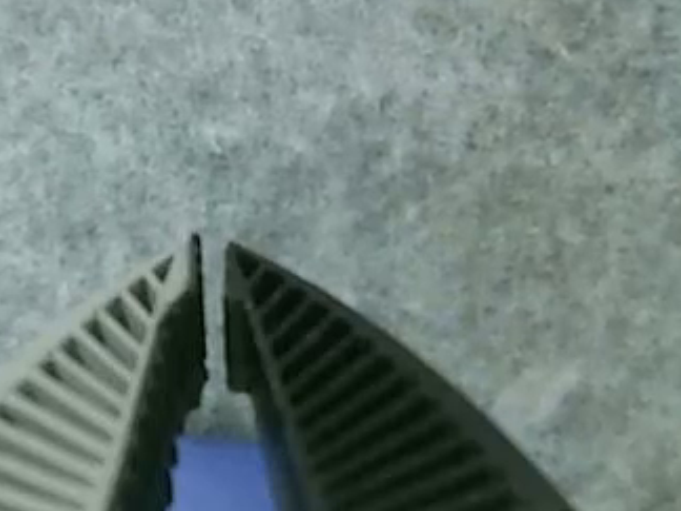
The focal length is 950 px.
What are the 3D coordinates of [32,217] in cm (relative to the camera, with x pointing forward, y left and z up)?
(14.2, 4.6, 0.6)

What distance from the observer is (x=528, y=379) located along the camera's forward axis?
15.6 cm

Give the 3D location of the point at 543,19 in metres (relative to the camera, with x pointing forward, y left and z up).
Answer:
(0.152, -0.033, 0.038)

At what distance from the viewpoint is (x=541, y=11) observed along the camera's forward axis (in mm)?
152

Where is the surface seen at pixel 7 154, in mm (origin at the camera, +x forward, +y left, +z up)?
(140, 50, 15)

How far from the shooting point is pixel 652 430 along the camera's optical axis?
16.0 centimetres

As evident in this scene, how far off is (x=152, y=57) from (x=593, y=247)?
0.252ft

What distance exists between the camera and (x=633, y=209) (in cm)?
15.7

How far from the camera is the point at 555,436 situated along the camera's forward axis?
0.158 m

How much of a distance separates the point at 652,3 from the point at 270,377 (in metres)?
0.095

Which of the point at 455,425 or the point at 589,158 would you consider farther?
the point at 589,158

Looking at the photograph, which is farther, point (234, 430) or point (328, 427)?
point (234, 430)

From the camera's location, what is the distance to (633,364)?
15.9cm

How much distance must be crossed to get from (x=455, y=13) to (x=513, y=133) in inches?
0.85

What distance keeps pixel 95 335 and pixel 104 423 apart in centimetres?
1.8

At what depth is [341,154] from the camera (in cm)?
14.9

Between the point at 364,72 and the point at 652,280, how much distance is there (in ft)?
0.190

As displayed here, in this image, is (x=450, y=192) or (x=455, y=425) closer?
(x=455, y=425)

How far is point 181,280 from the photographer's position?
0.116 metres

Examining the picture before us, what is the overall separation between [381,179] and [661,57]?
5.0 centimetres

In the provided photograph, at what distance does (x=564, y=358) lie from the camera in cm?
15.7
